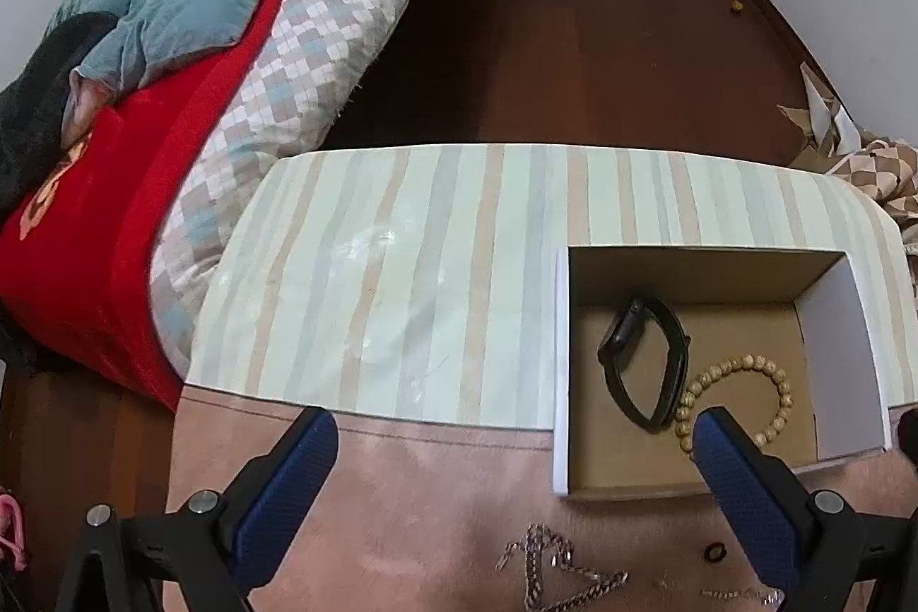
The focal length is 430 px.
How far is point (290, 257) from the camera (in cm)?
30.3
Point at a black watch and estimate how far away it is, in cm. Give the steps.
Location: (625, 328)
Edge pixels: (624, 413), (664, 303)
Size in the image = √((664 - 624)² + (413 - 303)²) = 117 px
True size ≈ 6.7 cm
Distance = focal length × true size / size in the image = 430 × 6.7 / 117 = 24.6 cm
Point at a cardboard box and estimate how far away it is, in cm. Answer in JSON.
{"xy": [786, 305], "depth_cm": 25.6}
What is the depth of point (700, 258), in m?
0.21
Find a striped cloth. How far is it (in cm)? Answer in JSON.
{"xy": [377, 280], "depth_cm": 28.9}
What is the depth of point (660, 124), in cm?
93.3
